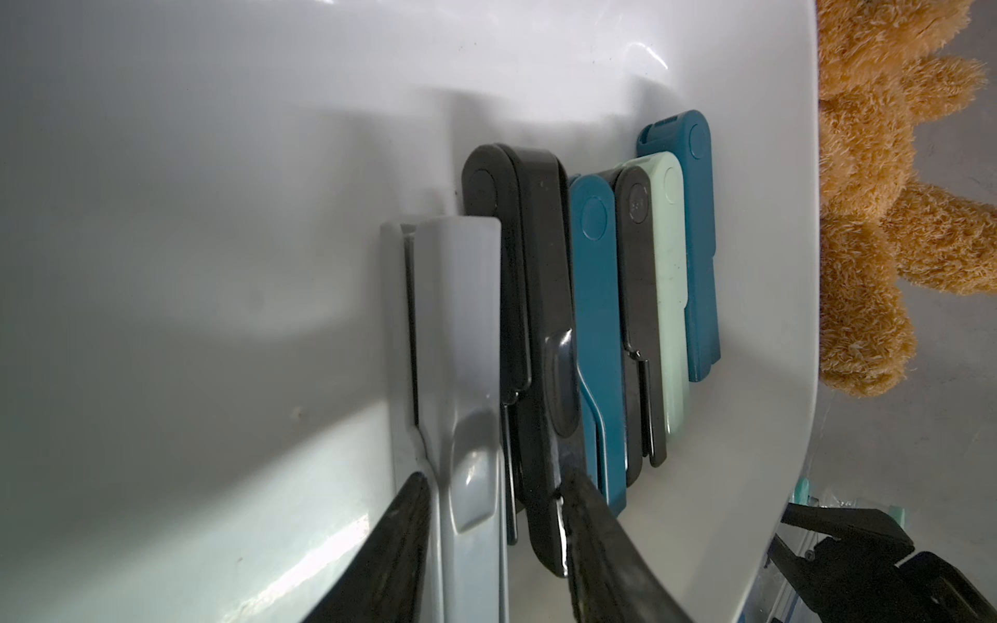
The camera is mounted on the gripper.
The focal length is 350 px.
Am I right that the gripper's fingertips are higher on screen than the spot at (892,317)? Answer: No.
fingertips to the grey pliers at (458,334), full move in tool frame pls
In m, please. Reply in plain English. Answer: The hand-frame displacement from the fingertips to the grey pliers at (458,334) is 0.010 m to the left, 0.041 m up and 0.012 m forward.
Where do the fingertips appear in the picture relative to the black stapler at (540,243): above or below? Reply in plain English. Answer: In the picture, the fingertips are below the black stapler at (540,243).
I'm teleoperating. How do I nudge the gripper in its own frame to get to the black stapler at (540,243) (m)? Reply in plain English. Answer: The move that takes the tool tip to the black stapler at (540,243), in its own frame, is 0.013 m to the right, 0.054 m up and 0.040 m forward.
